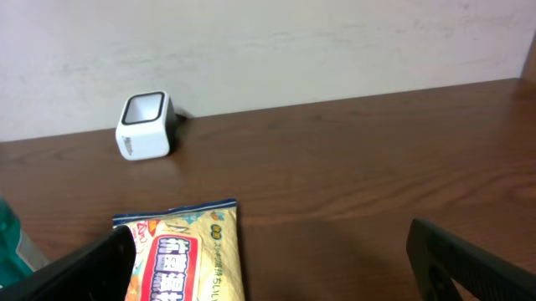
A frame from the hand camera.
### From fingertips to the packet located at column 187, row 264, what's the distance? Give it in meters.
0.17 meters

